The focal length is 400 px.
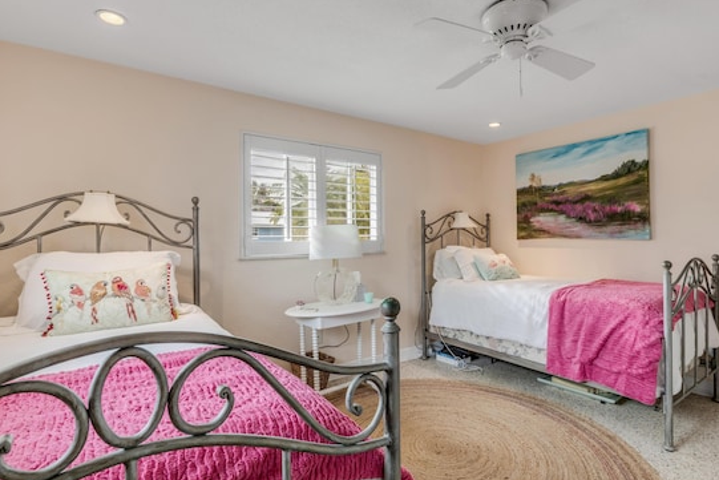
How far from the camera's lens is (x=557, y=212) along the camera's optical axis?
153 inches

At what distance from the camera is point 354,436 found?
1.05 m

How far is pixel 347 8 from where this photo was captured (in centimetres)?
194

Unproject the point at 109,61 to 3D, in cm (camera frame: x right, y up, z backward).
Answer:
(-158, 113, -261)

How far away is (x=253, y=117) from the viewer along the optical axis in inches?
124

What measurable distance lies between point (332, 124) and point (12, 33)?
82.7 inches

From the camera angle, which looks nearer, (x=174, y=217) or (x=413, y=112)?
(x=174, y=217)

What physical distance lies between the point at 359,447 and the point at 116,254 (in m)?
1.99

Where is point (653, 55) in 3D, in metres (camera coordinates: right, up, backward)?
(1.82, 1.14, -2.33)

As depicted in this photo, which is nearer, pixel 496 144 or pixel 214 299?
pixel 214 299

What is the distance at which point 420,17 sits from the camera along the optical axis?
2.02 m

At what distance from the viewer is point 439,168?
4.31 m

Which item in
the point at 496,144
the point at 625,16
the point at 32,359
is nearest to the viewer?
the point at 32,359

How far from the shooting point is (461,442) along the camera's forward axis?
235 centimetres

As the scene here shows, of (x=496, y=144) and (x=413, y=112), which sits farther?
(x=496, y=144)

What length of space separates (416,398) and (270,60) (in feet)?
8.51

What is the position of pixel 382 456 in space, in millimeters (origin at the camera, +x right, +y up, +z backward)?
(64, -593, -1088)

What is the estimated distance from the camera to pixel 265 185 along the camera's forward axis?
126 inches

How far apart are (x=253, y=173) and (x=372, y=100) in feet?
3.71

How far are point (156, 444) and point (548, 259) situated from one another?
3985 mm

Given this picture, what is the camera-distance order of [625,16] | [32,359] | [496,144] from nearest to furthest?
[32,359], [625,16], [496,144]

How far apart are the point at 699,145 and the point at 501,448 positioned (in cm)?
278

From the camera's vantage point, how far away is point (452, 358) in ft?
12.4
